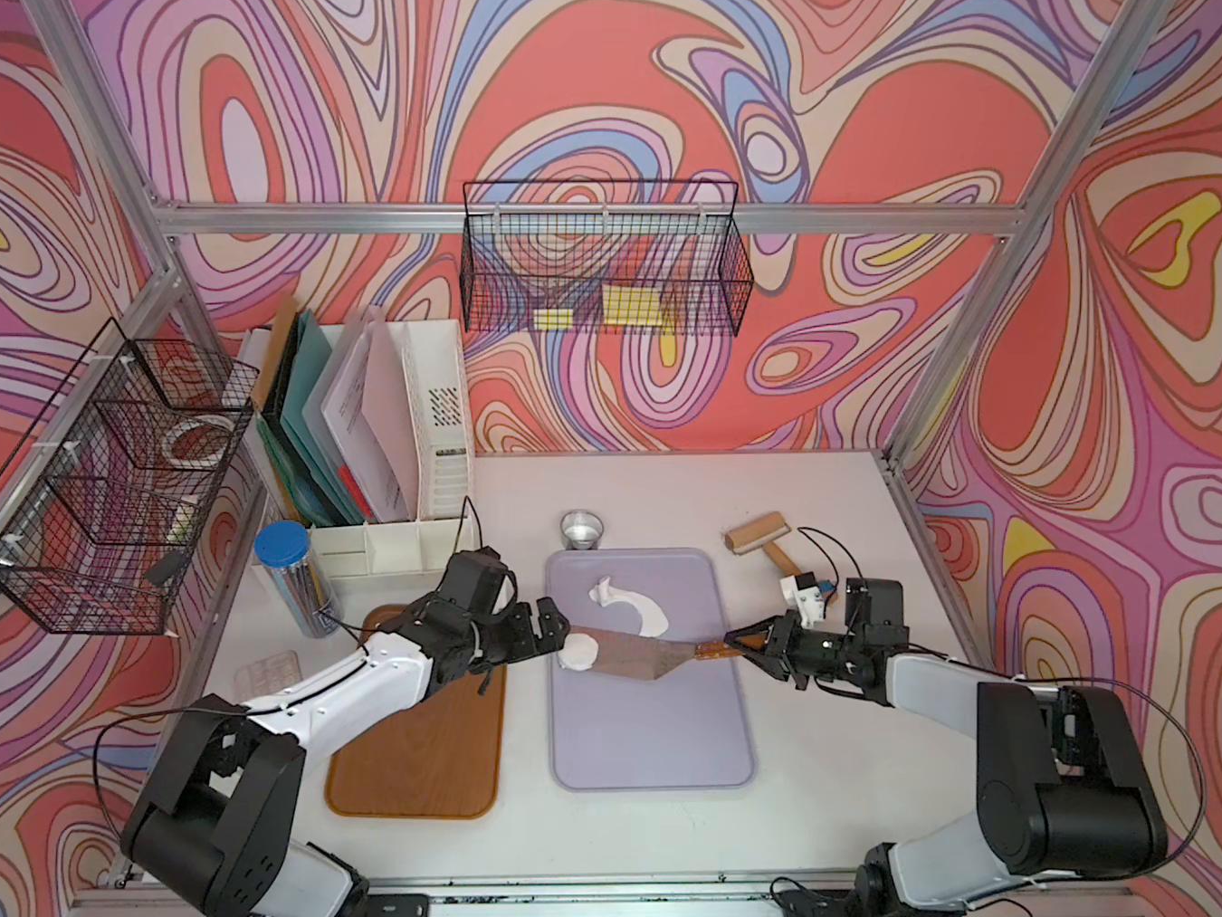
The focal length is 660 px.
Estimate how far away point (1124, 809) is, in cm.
45.2
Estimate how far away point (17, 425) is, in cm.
68.0
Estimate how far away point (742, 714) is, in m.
0.907
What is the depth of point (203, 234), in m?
0.942
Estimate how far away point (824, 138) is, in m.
0.860
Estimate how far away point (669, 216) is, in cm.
89.2
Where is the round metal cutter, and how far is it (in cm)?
(580, 528), 111.4 cm
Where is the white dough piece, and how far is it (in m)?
(653, 623), 1.000 m
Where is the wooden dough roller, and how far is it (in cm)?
(759, 534), 109.7 cm
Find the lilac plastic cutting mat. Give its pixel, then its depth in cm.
(680, 730), 89.4 cm
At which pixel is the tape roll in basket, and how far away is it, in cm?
(170, 441), 87.9 cm
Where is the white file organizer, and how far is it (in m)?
(431, 374), 1.097 m
